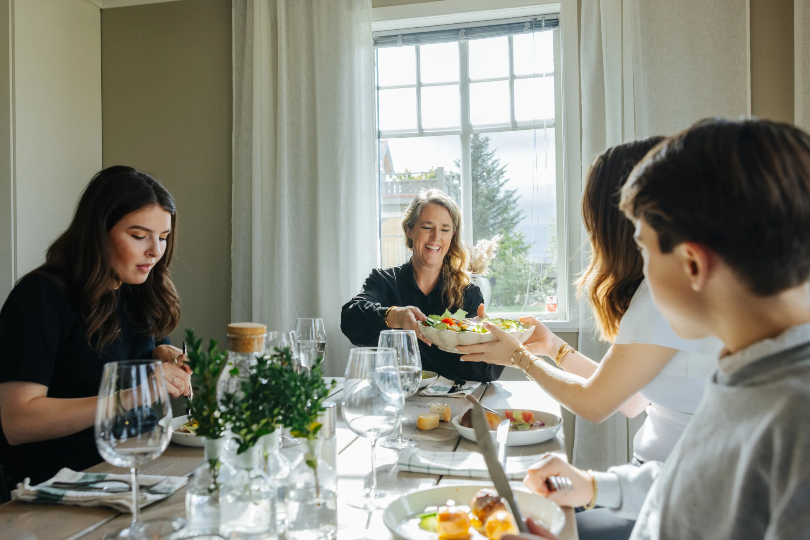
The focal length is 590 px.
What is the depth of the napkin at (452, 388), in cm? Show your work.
Opposite edges: (420, 393), (481, 383)
Actual size ≈ 19.3 cm
Size in pixels = √((481 − 420)² + (393 − 383)²) = 62 px
Distance from the camera = focal length × actual size ÷ size in pixels = 590 × 19.3 ÷ 62 = 183.7 cm
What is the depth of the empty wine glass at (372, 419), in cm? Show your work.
Opposite edges: (378, 347), (364, 509)
Actual size ≈ 24.5 cm
Size in pixels = √((378 − 364)² + (509 − 347)²) = 163 px
Distance from the camera = focal length × actual size ÷ size in pixels = 590 × 24.5 ÷ 163 = 88.7 cm
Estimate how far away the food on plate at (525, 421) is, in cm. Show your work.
Opposite edges: (505, 411), (545, 424)
Actual size ≈ 10.2 cm
Size in pixels = √((545 − 505)² + (424 − 411)²) = 42 px
Distance from the camera = focal length × actual size ÷ size in pixels = 590 × 10.2 ÷ 42 = 143.3 cm
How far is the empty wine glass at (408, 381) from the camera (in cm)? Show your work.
Opposite edges: (399, 329), (401, 449)
Actual size ≈ 26.4 cm
Size in pixels = √((401 − 399)² + (449 − 329)²) = 120 px
Distance from the camera = focal length × actual size ÷ size in pixels = 590 × 26.4 ÷ 120 = 129.8 cm
